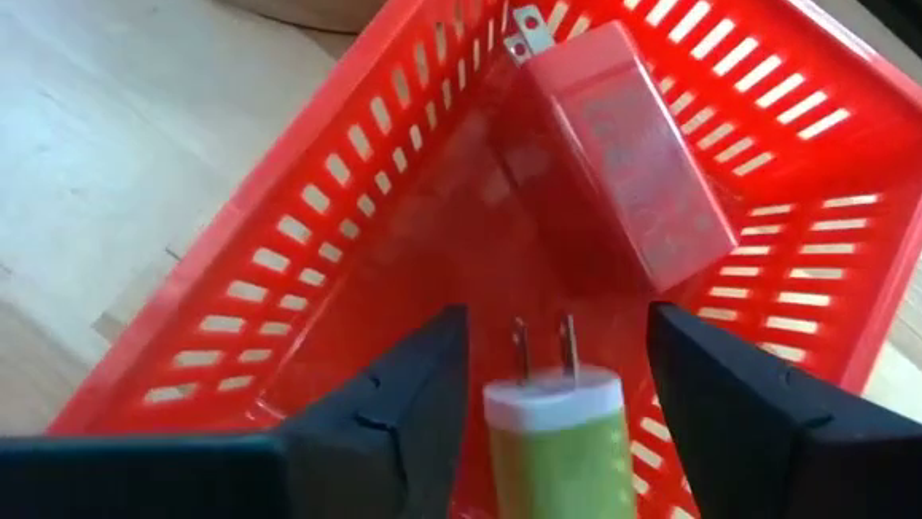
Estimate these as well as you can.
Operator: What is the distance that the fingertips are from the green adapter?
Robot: 2.4 cm.
